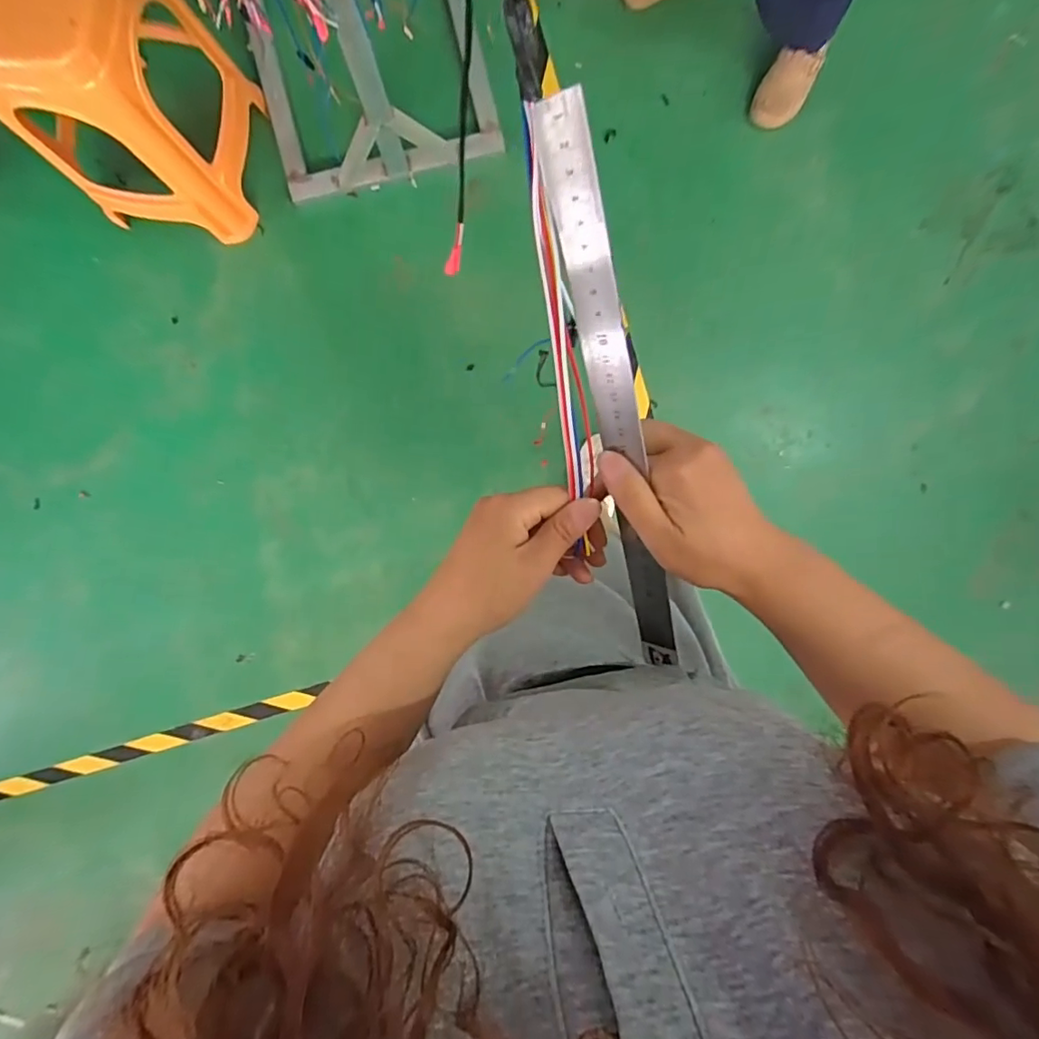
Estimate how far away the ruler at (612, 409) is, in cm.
30.2
